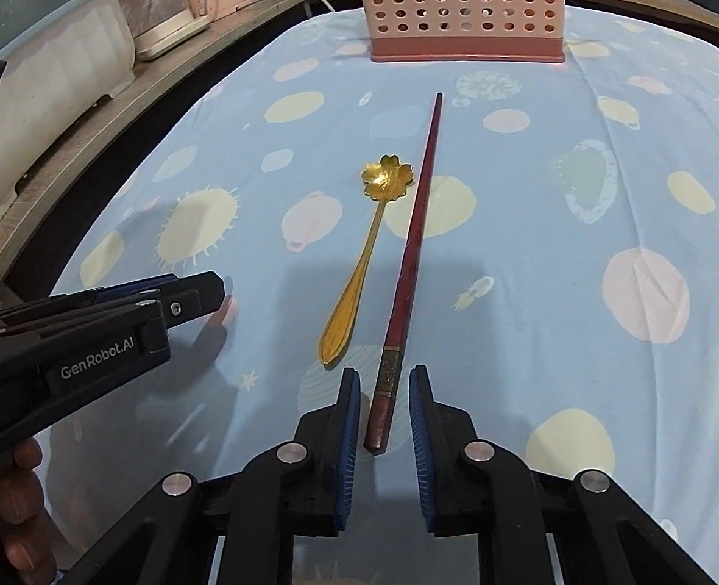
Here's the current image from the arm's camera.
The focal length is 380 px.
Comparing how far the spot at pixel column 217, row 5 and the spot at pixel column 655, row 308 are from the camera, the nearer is the spot at pixel column 655, row 308.
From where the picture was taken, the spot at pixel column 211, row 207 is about 23.4 centimetres away.
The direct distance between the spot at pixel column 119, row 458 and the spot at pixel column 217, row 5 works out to 81.6 centimetres.
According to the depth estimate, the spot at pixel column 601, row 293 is 13.6 centimetres from the camera.
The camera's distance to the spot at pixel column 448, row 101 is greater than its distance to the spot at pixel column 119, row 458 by 9.5 centimetres.
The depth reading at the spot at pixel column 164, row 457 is 14.3 centimetres.
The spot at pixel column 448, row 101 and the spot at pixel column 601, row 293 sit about 17.8 centimetres from each other.
